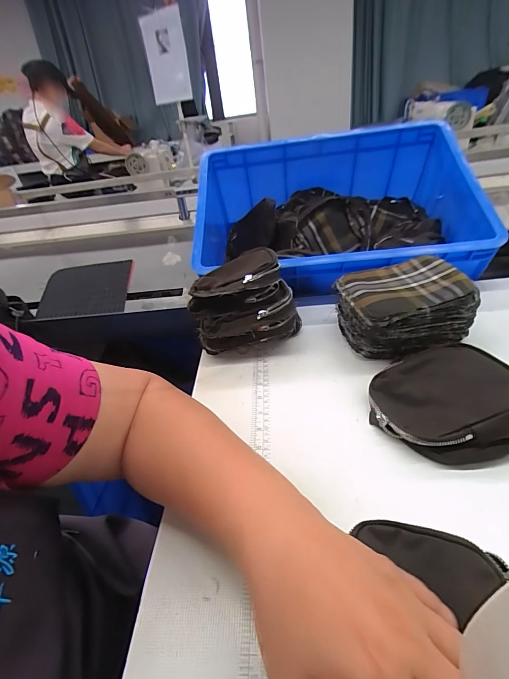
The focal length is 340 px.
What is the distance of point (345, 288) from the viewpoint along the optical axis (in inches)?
18.55

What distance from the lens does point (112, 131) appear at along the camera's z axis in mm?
2143

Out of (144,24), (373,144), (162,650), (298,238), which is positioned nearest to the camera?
(162,650)

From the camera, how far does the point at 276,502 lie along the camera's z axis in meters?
0.228

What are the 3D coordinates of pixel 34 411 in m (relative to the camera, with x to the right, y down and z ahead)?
(-0.155, 0.051, 0.242)

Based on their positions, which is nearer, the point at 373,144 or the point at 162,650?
the point at 162,650

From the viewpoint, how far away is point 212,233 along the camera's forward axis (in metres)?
0.862

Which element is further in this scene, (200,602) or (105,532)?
(105,532)

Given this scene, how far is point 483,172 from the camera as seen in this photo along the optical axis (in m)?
0.952

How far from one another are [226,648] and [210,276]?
1.472 feet

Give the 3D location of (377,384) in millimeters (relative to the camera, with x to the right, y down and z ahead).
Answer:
(140, 51, 392)

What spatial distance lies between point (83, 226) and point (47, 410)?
93.8cm

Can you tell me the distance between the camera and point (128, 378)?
346mm

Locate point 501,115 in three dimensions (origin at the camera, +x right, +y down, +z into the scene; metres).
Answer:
(1.240, -1.127, 1.729)

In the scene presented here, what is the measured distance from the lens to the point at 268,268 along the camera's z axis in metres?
0.488

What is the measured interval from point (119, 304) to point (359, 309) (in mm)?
595

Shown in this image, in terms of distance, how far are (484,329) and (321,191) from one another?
497 mm

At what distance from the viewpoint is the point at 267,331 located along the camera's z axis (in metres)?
0.478

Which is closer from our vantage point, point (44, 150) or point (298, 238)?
point (298, 238)

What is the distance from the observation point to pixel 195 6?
1700 millimetres

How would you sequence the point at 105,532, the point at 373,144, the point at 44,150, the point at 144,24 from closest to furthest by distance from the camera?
the point at 105,532 → the point at 373,144 → the point at 144,24 → the point at 44,150

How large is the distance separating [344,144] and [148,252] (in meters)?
0.545

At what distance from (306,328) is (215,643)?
1.325 ft
